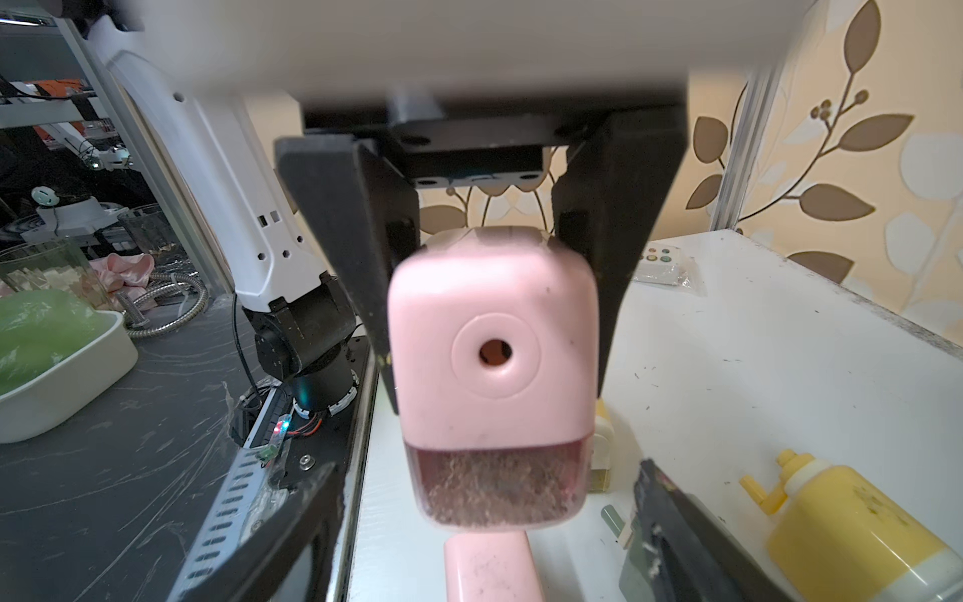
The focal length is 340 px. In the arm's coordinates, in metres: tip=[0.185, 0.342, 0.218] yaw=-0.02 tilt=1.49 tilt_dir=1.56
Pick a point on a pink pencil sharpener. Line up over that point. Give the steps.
Pink pencil sharpener: pixel (493, 302)
Where the gripper would land: (492, 488)
Offset right in the picture ~ 0.004 m
Offset up in the picture ~ 0.011 m
Picture right, in the arm's axes = (cos(yaw), sin(yaw)) = (cos(-0.02), sin(-0.02)) = (1.000, -0.020)
Picture up, in the arm's axes = (-sin(yaw), cos(yaw)) = (0.020, 1.000)
Move = offset right * picture right + offset up * picture up = 0.004 * (1.000, -0.020) + 0.011 * (0.020, 1.000) = (0.004, 0.011) m
New position = tip + move = (0.185, 0.342) + (0.004, 0.011) = (0.189, 0.353) m
Distance to move = sqrt(0.004**2 + 0.011**2) = 0.012 m
Lined up already (within 0.02 m)? 0.012 < 0.02, so yes
